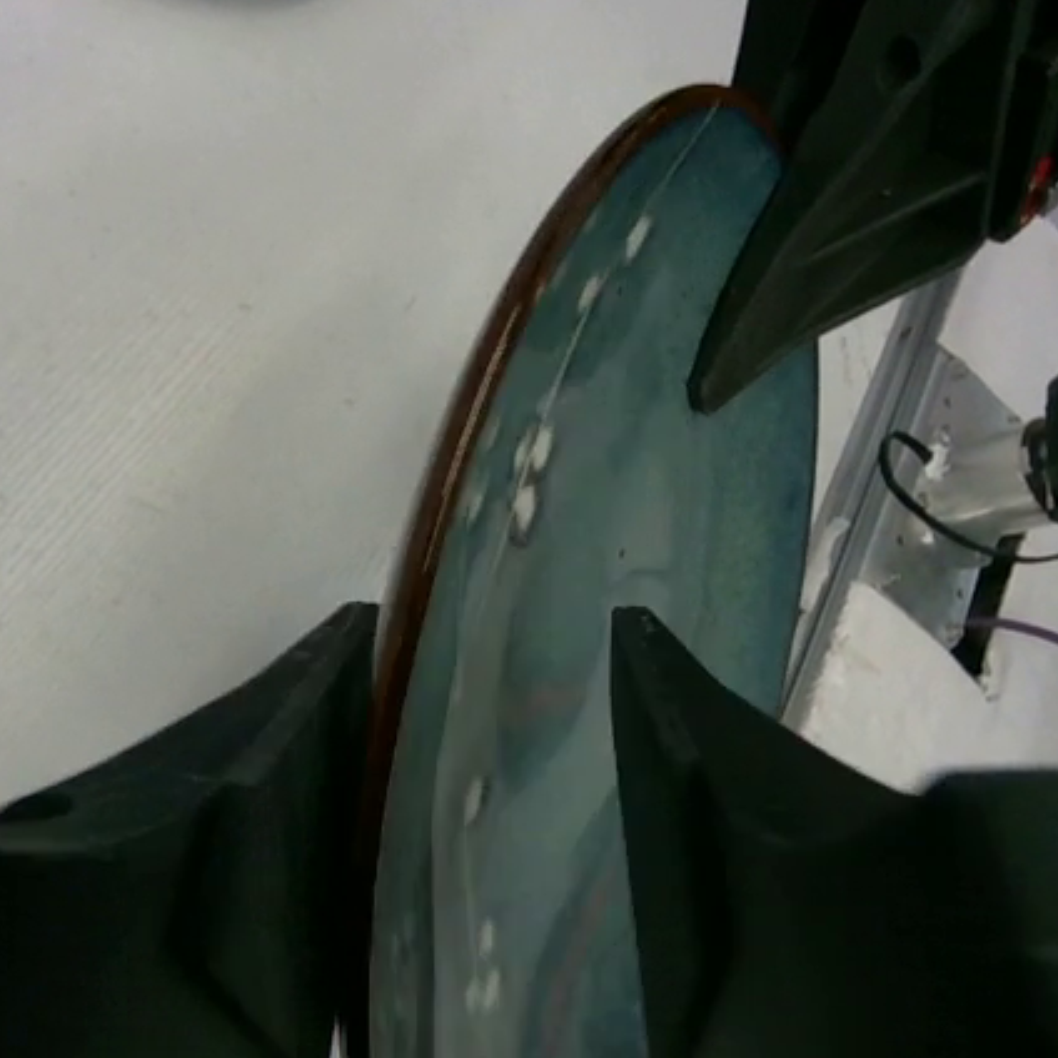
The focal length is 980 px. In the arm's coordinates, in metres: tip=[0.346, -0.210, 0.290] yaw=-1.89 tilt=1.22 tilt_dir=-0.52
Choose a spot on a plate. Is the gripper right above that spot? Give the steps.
Plate: at (652, 482)
Going straight down, the gripper lands at: (182, 738)
Gap right in the picture ≈ 0.050 m
Gap up in the picture ≈ 0.039 m
Picture right, in the arm's axes = (cos(yaw), sin(yaw)) = (cos(-1.89), sin(-1.89)) = (-0.314, -0.949)
Picture up, in the arm's axes = (-sin(yaw), cos(yaw)) = (0.949, -0.314)
Move = gap right × picture right + gap up × picture up = 0.050 × (-0.314, -0.949) + 0.039 × (0.949, -0.314) = (0.021, -0.060) m
New position = tip + move = (0.346, -0.210) + (0.021, -0.060) = (0.367, -0.270) m
Distance to move = √(0.021² + (-0.060)²) = 0.064 m
Lined up (within 0.02 m)? 0.064 ≥ 0.02, so no
